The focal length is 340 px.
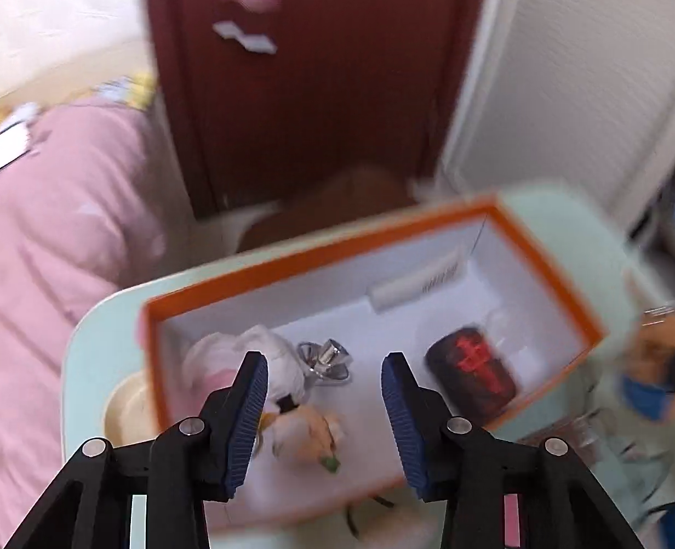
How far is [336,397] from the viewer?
20.2 centimetres

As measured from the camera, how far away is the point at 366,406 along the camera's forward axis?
0.654ft

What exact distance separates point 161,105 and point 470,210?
0.732 meters

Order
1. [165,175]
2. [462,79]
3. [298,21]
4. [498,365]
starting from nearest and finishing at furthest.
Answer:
[498,365] → [298,21] → [165,175] → [462,79]

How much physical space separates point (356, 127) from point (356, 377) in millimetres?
819

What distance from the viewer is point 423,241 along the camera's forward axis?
0.232 m

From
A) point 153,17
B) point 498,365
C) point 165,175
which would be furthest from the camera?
point 165,175

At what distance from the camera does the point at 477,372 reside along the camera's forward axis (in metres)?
0.183

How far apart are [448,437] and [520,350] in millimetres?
186

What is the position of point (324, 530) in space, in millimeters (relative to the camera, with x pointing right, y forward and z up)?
(-5, 152, -146)

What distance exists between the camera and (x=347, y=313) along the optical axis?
0.241 metres

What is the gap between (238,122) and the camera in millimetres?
760

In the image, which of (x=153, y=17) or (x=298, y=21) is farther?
(x=298, y=21)

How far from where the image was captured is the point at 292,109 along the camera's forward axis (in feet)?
2.551

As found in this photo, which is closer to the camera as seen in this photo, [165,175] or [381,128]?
[165,175]

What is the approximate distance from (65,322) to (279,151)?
0.734m

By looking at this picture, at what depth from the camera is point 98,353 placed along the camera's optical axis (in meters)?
0.213

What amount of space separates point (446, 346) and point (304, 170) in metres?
0.848

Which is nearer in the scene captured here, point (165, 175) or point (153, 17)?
point (153, 17)

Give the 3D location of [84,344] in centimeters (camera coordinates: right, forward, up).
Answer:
(-20.7, 21.6, -5.8)

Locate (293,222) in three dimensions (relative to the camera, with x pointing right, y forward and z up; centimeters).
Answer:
(-9.3, 71.6, 11.1)

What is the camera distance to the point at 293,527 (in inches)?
5.98

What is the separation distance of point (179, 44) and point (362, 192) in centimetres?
53.4
